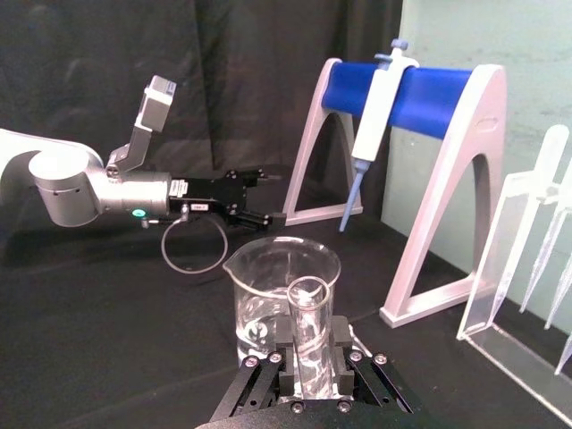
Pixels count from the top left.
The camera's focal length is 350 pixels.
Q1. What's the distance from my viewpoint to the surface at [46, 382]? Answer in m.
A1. 0.324 m

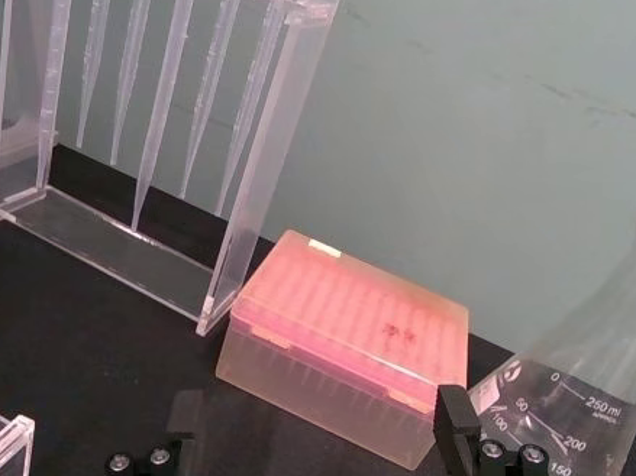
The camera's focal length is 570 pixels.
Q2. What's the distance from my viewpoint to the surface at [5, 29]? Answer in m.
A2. 0.276 m

